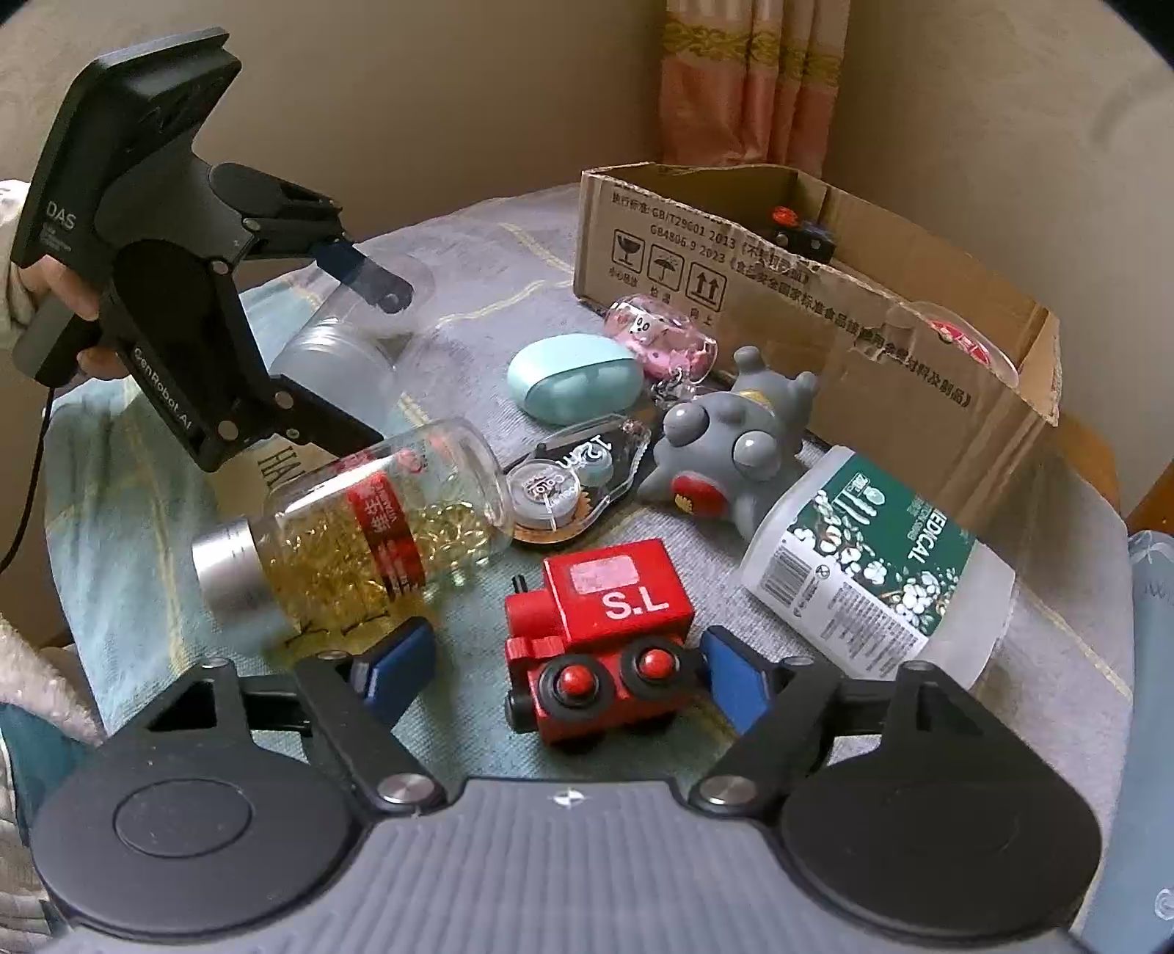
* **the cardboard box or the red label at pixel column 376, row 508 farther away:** cardboard box
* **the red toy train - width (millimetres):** 46
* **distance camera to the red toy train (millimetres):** 126
